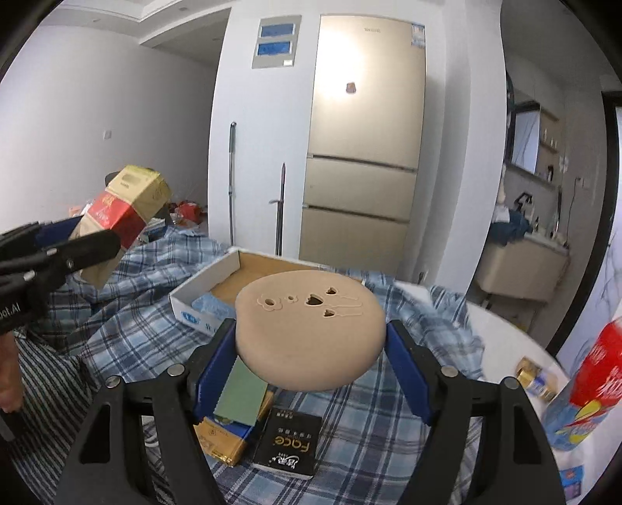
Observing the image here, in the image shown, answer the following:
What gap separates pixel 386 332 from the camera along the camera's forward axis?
0.108 m

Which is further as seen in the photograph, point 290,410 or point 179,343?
point 179,343

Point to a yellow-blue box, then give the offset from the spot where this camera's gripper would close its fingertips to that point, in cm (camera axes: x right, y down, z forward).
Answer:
[221, 439], offset (-7.5, 11.4, 1.8)

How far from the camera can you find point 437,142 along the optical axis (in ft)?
4.265

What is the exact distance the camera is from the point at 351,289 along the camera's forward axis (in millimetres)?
132

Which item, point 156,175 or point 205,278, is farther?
point 205,278

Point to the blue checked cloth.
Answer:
(350, 411)

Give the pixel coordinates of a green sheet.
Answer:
(241,392)

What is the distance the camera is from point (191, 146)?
285.9 centimetres

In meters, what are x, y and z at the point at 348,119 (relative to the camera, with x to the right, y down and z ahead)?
(0.172, -0.634, 0.938)

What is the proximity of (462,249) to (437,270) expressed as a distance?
7.37 inches

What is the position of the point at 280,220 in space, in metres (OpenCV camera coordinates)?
(-0.177, -0.233, 1.396)

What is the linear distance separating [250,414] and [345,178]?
1.041 meters

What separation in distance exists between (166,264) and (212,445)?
1.175 ft

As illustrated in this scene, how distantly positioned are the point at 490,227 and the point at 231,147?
5.944 ft

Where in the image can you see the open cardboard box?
(206, 287)

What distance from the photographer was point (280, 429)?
16.5cm

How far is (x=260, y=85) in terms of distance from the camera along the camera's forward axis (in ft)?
4.491

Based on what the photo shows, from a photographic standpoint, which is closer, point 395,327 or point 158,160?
point 395,327

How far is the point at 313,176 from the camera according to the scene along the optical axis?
1083mm

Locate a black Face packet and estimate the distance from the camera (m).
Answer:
[289, 443], 0.153 m

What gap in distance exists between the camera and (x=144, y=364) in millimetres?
214
